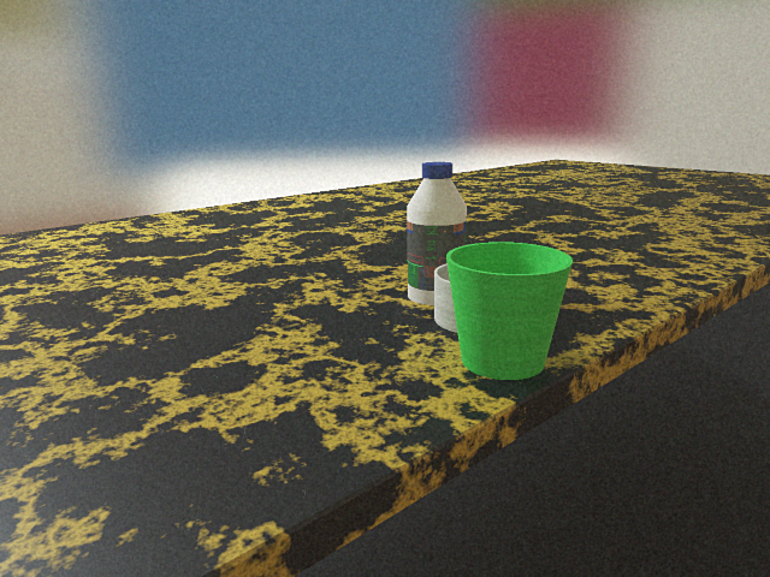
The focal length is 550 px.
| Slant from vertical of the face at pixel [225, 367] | 90° |
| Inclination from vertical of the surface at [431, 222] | 0° |
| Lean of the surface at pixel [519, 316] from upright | 9° |
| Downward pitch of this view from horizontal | 19° |
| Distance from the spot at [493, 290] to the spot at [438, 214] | 0.168 metres |
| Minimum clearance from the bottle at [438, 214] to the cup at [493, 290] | 0.085 metres |
